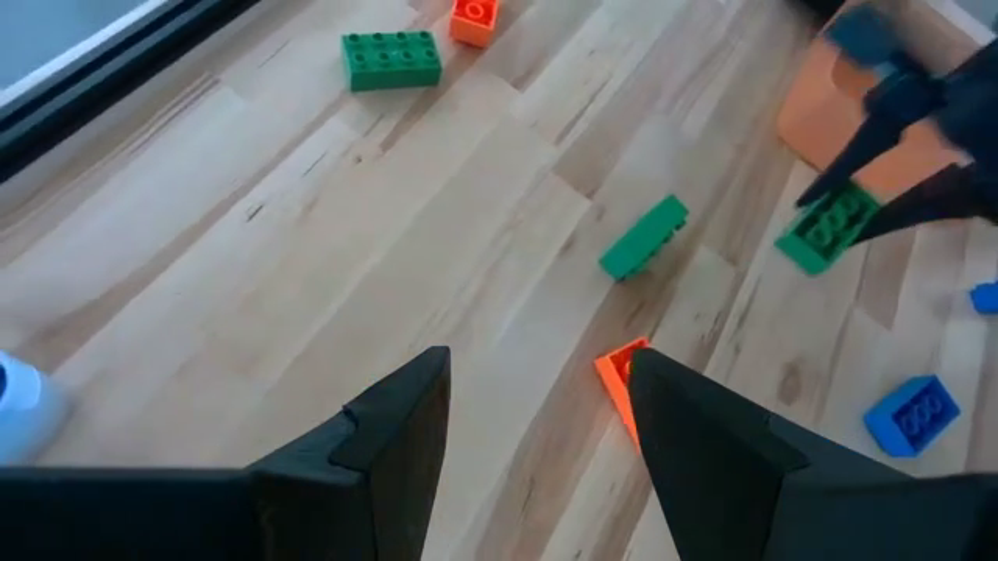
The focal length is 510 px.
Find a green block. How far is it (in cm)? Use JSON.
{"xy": [390, 59], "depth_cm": 34.6}
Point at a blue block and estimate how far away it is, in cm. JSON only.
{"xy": [913, 413], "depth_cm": 36.2}
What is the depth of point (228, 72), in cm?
33.2
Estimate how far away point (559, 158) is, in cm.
38.4
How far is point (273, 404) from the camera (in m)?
0.28
